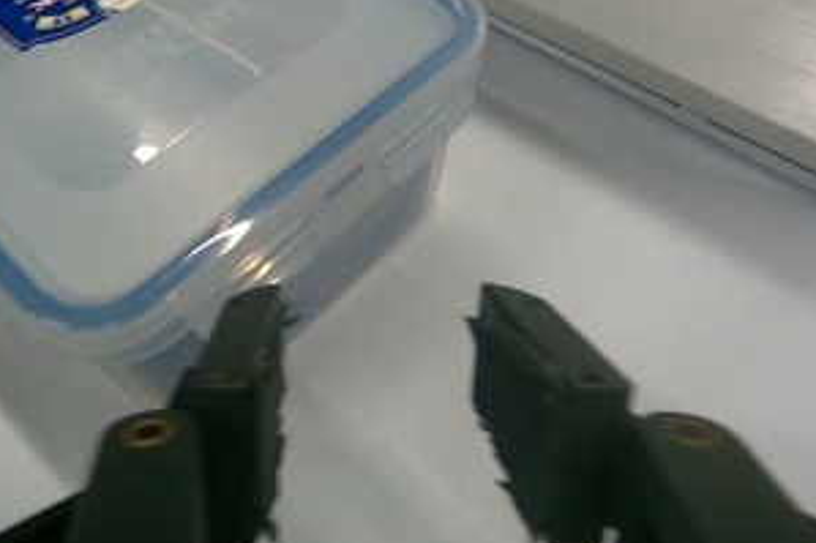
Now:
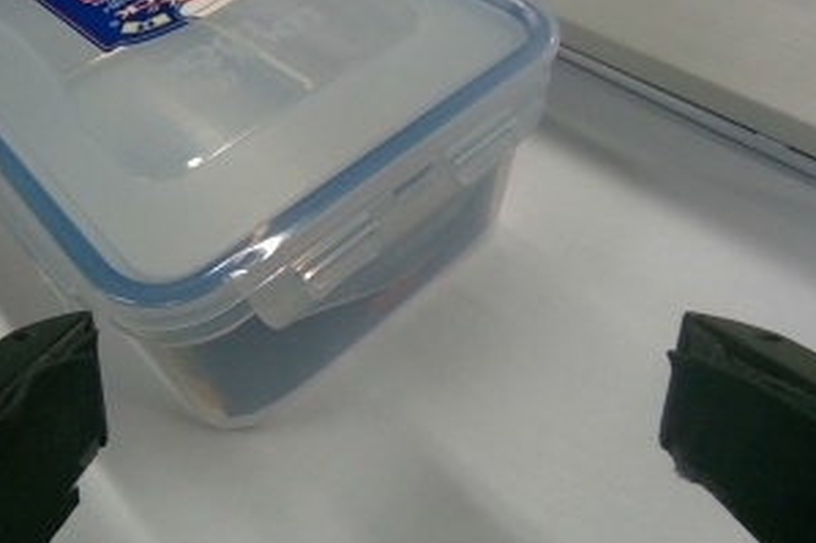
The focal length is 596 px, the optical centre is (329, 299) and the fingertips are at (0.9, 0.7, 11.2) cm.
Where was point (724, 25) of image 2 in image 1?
out of view
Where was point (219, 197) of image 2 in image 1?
[152, 210]
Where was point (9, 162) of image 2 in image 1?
out of view
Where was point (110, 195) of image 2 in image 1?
[37, 212]
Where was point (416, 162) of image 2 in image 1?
[346, 165]
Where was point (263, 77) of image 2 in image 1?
[188, 79]
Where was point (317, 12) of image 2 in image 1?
[244, 3]
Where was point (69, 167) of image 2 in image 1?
out of view
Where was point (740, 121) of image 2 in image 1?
[665, 95]
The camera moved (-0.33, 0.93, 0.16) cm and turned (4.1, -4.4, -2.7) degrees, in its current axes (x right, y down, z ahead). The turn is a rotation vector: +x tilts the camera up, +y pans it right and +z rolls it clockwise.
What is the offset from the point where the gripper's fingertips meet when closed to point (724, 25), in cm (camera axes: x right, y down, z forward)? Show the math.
Match in image 1: out of view, so can't triangulate
Depth by eye ≈ 21.6 cm
Right of the camera ≈ 14.5 cm
Down from the camera ≈ -10.1 cm
Offset = (right, down, depth) - fingertips = (14.5, -10.1, 21.6) - (0.9, 0.7, 11.2) = (13.6, -10.8, 10.4) cm
If I closed now, would that point be between the fingertips? no
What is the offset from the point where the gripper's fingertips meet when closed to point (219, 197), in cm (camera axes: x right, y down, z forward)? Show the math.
Match in image 1: (152, 210)
Lens distortion: small
Corrected for the turn = (152, 210) rotated by (-4.1, 4.4, 2.7) degrees = (205, 248)
Disparity in y = 248 - 197 = 51 px
Pixels from centre = 248 - 299 = -51 px
Depth = (focal length * move down - pixels from centre * move ahead) / disparity = (596 * 0.93 - (-51) * 0.16) / 51 = (554.28 - (-8.16)) / 51 = 562.44 / 51 = 11.0 cm
Right of the camera = (x - centre x) * depth / focal length = (219 - 329) * 11.0 / 596 = -2.0 cm
Down from the camera = (y - centre y) * depth / focal length = (197 - 299) * 11.0 / 596 = -1.9 cm
Offset = (right, down, depth) - fingertips = (-2.0, -1.9, 11.0) - (0.9, 0.7, 11.2) = (-2.9, -2.6, -0.2) cm
If I closed now, would that point be between the fingertips? no
